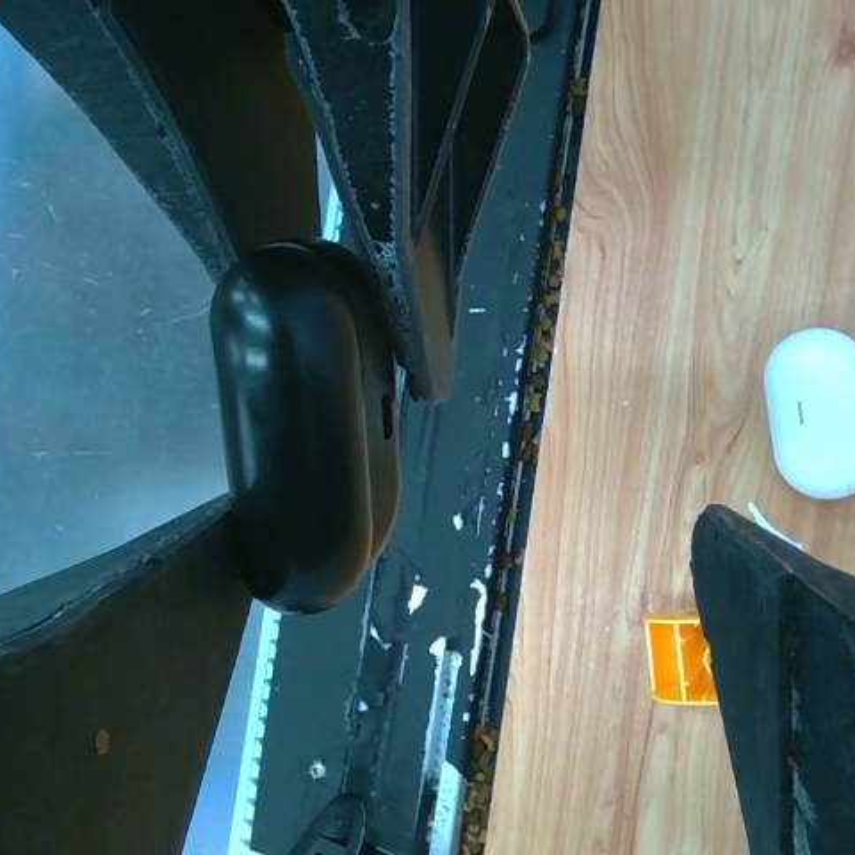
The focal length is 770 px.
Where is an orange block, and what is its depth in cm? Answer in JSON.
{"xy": [675, 640], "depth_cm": 29.8}
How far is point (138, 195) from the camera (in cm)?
48.4
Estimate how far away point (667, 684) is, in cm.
29.8
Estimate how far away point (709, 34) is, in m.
0.35
